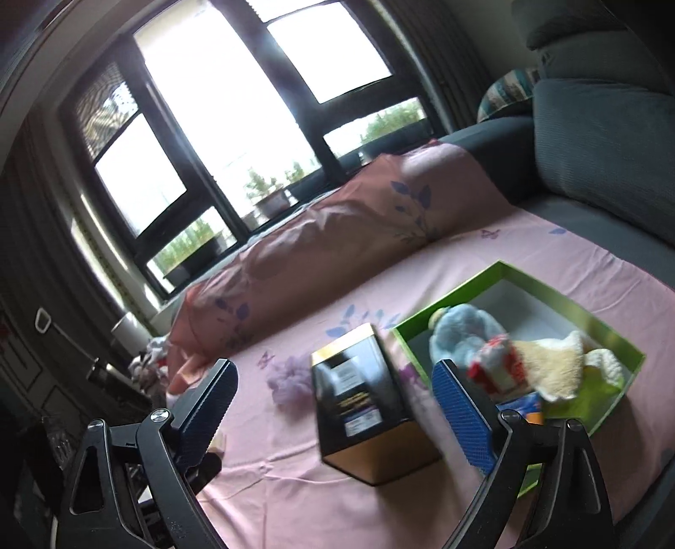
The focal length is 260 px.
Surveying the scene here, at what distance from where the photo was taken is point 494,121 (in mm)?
637

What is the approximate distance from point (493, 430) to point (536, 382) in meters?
0.200

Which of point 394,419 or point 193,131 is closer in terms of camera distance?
point 394,419

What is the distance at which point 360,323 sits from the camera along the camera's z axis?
1.707ft

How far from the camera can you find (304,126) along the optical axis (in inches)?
42.81

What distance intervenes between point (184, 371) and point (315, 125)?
3.912 feet

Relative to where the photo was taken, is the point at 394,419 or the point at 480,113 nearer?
the point at 394,419

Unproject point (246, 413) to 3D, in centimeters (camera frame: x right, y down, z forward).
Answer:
(-18.2, 25.5, 47.0)

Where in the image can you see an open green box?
(625, 351)

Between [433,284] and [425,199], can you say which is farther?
[425,199]

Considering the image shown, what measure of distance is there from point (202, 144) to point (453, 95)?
4.126 feet

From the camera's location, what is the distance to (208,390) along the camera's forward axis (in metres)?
0.083

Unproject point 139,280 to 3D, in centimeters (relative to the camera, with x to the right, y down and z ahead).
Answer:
(-115.8, -5.0, 122.2)

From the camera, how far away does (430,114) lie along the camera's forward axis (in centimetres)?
113.7

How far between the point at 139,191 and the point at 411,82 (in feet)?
5.312

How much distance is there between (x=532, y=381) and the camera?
0.193 m

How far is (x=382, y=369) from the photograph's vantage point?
242mm

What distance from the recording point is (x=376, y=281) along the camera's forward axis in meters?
0.614
